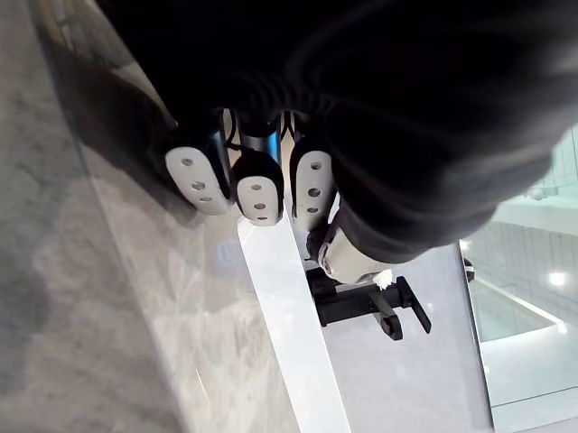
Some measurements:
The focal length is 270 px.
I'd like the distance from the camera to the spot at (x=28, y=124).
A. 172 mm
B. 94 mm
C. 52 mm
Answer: C.
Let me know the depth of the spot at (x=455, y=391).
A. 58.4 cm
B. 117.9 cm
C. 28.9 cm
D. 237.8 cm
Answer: A.
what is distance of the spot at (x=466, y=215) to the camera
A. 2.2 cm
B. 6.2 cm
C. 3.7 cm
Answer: B.
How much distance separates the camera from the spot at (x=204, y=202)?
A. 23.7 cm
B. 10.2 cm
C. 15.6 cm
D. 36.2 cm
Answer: B.
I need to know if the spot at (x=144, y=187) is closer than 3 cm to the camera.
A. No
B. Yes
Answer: A.
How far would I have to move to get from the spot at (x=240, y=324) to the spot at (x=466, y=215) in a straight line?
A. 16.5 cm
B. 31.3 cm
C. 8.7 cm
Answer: C.
